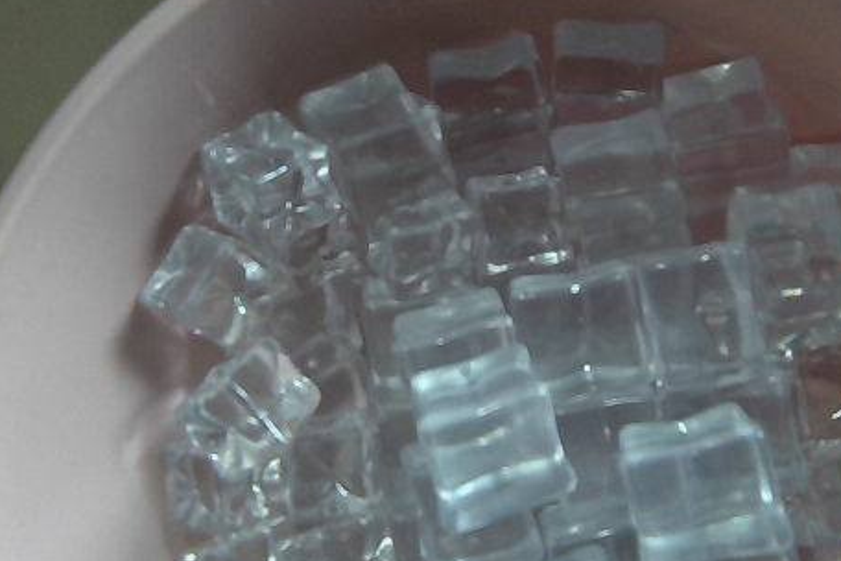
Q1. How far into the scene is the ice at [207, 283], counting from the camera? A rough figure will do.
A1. 0.17 meters

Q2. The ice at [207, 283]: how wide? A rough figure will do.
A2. 0.02 meters

